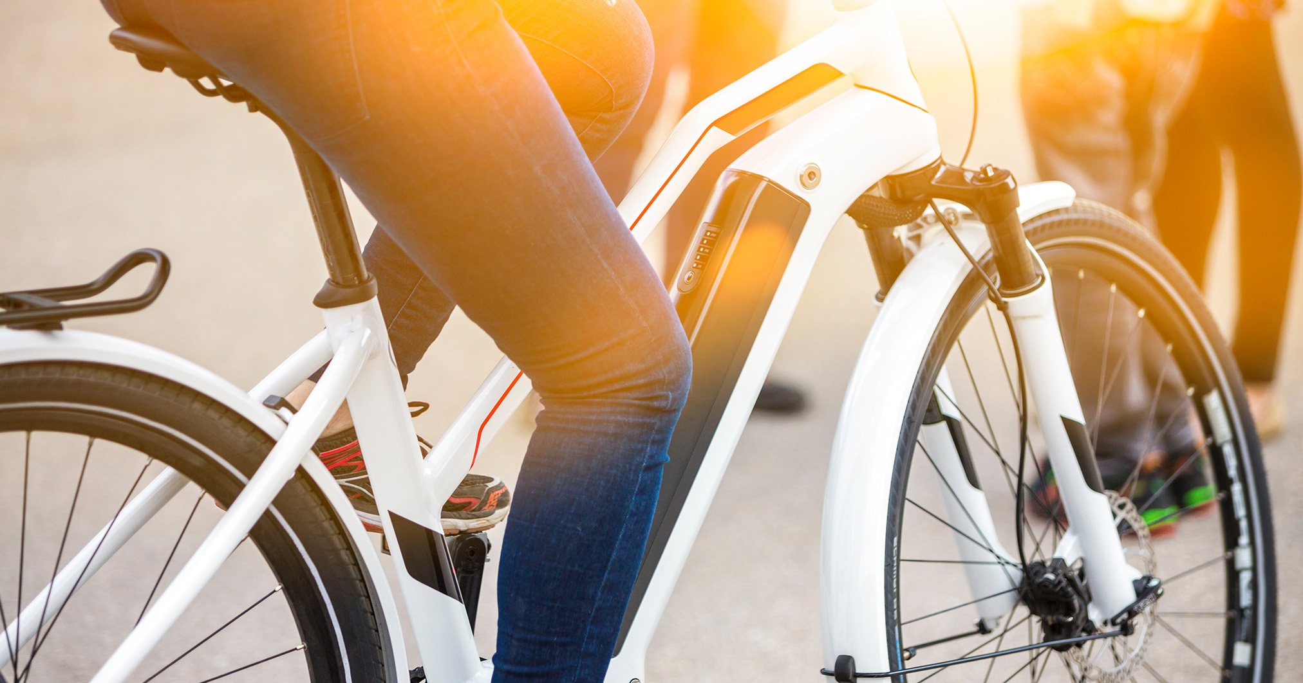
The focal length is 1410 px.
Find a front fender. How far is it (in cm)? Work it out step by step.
Position in the image: (882, 436)
Endpoints: (824, 662), (1023, 186)
Apparent size = sqrt((1023 - 824)**2 + (662 - 186)**2) = 516 px
Actual size ~ 44.0 cm
Distance = focal length * actual size / apparent size = 1410 * 44.0 / 516 = 120.2 cm
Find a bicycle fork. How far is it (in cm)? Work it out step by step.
Position in the image: (1048, 404)
Endpoints: (973, 173), (1099, 622)
Apparent size = sqrt((1099 - 973)**2 + (622 - 173)**2) = 466 px
Actual size ~ 43.8 cm
Distance = focal length * actual size / apparent size = 1410 * 43.8 / 466 = 132.5 cm
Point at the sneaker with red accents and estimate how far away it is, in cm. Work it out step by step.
Position in the image: (456, 511)
Endpoints: (313, 449), (506, 514)
Apparent size = sqrt((506 - 313)**2 + (514 - 449)**2) = 204 px
Actual size ~ 17.7 cm
Distance = focal length * actual size / apparent size = 1410 * 17.7 / 204 = 122.3 cm
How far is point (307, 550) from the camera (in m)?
1.079
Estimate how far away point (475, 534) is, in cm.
124.9
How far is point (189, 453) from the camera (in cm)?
102.6
